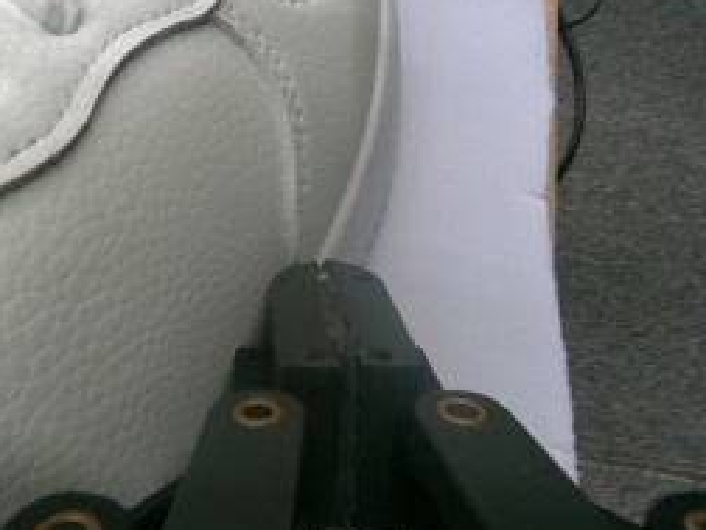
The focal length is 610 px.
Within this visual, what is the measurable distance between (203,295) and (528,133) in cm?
10.9

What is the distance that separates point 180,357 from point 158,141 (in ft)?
0.097

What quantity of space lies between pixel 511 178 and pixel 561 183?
81.0 centimetres

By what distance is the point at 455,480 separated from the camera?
0.062m

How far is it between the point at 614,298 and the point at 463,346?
78.2cm

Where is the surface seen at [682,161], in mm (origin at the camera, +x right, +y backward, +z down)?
(462, -937, -147)

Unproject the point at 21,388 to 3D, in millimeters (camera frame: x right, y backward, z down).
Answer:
(-37, -63, 14)

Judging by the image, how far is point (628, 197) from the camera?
0.914 m

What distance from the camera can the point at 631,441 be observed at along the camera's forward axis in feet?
2.576

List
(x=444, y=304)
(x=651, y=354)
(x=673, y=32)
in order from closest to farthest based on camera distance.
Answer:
(x=444, y=304), (x=651, y=354), (x=673, y=32)

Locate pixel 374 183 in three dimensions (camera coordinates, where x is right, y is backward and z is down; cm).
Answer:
(0.4, -13.5, -1.8)

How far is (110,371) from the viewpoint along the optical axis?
7.2 cm

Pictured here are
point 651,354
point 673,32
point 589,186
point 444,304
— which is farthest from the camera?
point 673,32

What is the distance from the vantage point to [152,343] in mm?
77

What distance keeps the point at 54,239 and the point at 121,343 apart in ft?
0.050

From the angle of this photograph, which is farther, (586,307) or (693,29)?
(693,29)

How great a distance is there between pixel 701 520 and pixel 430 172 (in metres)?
0.108

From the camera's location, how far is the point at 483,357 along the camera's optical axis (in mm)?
140

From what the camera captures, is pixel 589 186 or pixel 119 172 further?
pixel 589 186

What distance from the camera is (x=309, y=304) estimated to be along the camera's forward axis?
89 millimetres

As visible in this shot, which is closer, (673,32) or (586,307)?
(586,307)

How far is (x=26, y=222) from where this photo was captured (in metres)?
0.065

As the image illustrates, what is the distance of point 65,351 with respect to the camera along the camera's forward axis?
0.222ft
